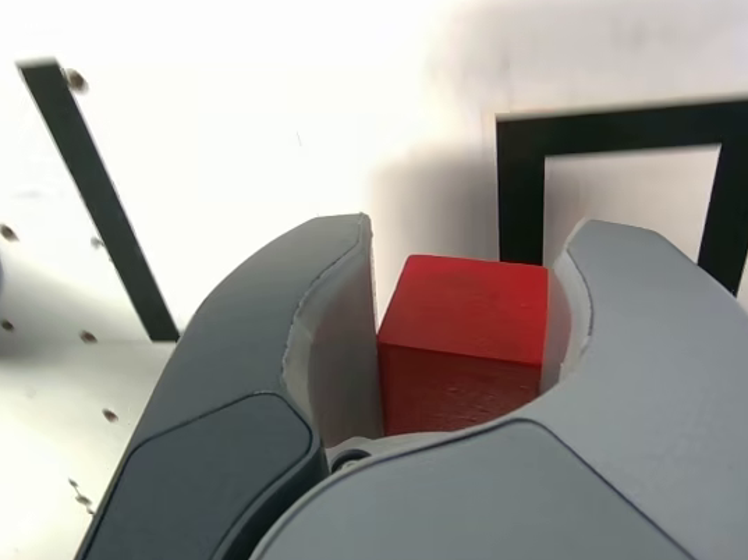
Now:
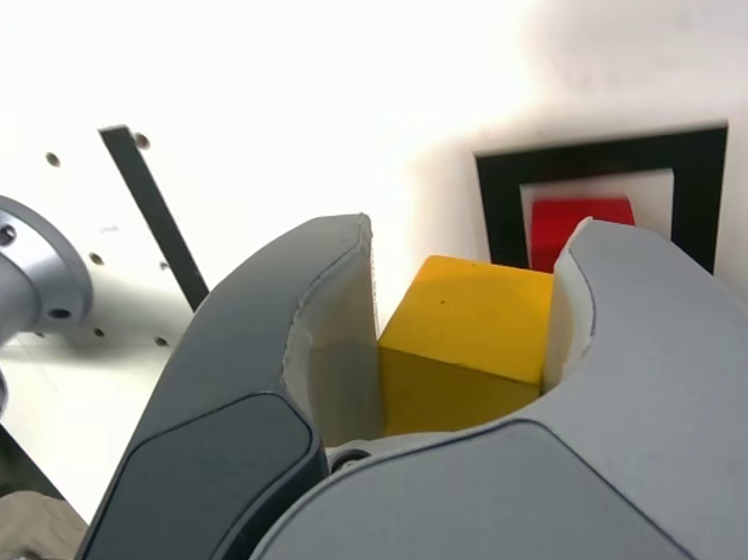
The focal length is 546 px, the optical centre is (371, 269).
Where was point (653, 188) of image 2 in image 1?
[695, 165]
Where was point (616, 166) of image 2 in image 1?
[656, 139]
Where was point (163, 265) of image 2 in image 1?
[96, 242]
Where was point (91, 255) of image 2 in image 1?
[0, 227]
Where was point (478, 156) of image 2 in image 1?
[501, 121]
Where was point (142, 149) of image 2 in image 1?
[77, 92]
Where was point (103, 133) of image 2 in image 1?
[24, 68]
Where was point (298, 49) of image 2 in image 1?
out of view
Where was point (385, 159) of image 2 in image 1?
[386, 119]
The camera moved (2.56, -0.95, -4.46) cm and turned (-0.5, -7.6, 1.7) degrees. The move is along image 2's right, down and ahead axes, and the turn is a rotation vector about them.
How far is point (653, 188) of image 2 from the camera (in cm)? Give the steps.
Same point in image 1: (695, 165)
Lens distortion: small
Without the rotation = (695, 165) rotated by (0.5, 7.6, -1.7) degrees = (799, 138)
Parallax in x = 799 - 653 = 146 px
Pixels from centre = 799 - 371 = 428 px
Depth = (focal length · move right - pixels from centre · move ahead) / parallax = (546 · 2.56 - 428 · (-4.46)) / 146 = (1397.76 - (-1908.88)) / 146 = 3306.64 / 146 = 22.6 cm
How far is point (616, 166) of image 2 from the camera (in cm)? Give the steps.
Same point in image 1: (656, 139)
Lens distortion: small
Without the rotation = (656, 139) rotated by (0.5, 7.6, -1.7) degrees = (752, 113)
Parallax in x = 752 - 616 = 136 px
Pixels from centre = 752 - 371 = 381 px
Depth = (focal length · move right - pixels from centre · move ahead) / parallax = (546 · 2.56 - 381 · (-4.46)) / 136 = (1397.76 - (-1699.26)) / 136 = 3097.02 / 136 = 22.8 cm
